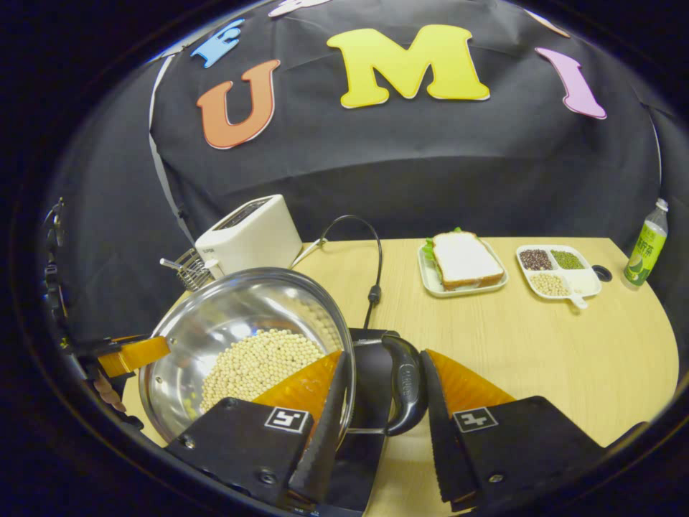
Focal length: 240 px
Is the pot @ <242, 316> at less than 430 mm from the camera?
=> Yep
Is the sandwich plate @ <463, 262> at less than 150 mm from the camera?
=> Nope
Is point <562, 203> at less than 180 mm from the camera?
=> Nope
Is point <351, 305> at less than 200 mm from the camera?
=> Nope
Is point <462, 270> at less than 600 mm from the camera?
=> Yep
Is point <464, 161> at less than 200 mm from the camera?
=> Nope
